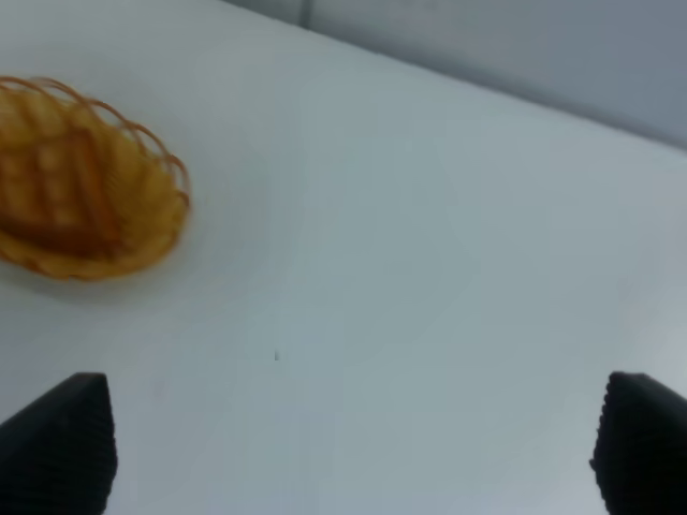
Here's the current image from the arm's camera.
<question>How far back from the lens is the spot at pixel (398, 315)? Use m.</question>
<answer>0.460 m.</answer>
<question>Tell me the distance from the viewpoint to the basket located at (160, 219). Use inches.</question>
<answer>17.0 in.</answer>
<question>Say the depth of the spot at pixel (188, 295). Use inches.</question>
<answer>17.6 in.</answer>
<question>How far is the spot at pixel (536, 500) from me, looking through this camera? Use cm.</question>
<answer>42.9 cm.</answer>
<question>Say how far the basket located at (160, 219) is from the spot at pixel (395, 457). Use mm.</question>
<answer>219 mm.</answer>
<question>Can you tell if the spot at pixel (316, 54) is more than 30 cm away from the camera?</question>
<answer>Yes.</answer>
